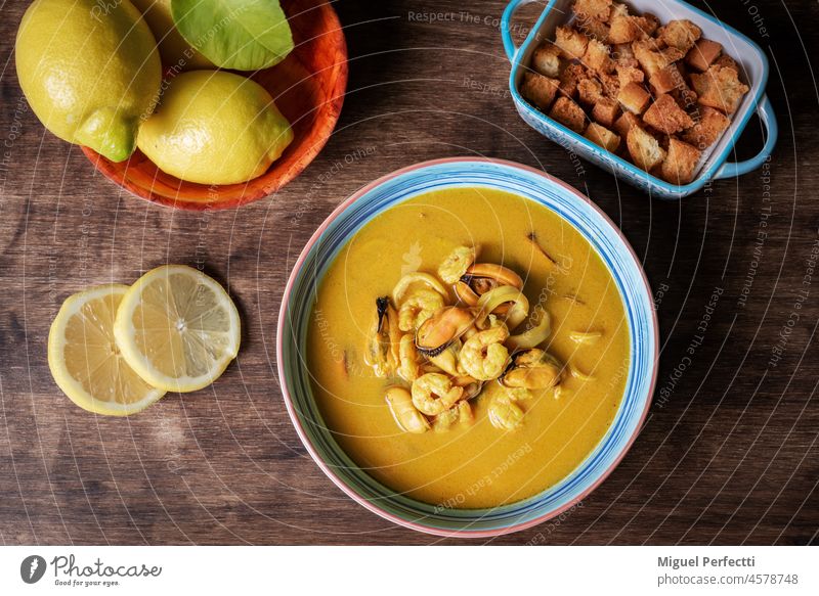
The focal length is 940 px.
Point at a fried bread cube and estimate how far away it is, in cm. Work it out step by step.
Pixel: (720, 88)
Edges: (691, 77), (741, 98)
Size in pixels = sqrt((741 - 691)^2 + (98 - 77)^2) = 54 px
Real size: about 2.6 cm
Distance = focal length * real size / size in pixels = 940 * 2.6 / 54 = 45.3 cm
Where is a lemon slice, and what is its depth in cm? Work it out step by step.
Pixel: (95, 356)
Edges: (74, 294), (117, 415)
Size in pixels = sqrt((117 - 74)^2 + (415 - 294)^2) = 128 px
Real size: about 6.5 cm
Distance = focal length * real size / size in pixels = 940 * 6.5 / 128 = 47.7 cm
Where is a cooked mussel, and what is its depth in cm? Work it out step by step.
Pixel: (384, 339)
Edges: (383, 376), (386, 296)
Size in pixels = sqrt((386 - 383)^2 + (376 - 296)^2) = 80 px
Real size: about 3.9 cm
Distance = focal length * real size / size in pixels = 940 * 3.9 / 80 = 45.8 cm
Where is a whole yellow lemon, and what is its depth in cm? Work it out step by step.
Pixel: (215, 128)
Edges: (139, 130), (291, 130)
Size in pixels = 291 - 139 = 152 px
Real size: about 6.9 cm
Distance = focal length * real size / size in pixels = 940 * 6.9 / 152 = 42.7 cm
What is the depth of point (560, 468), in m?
0.457
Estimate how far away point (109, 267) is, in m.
0.490
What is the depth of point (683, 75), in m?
0.458
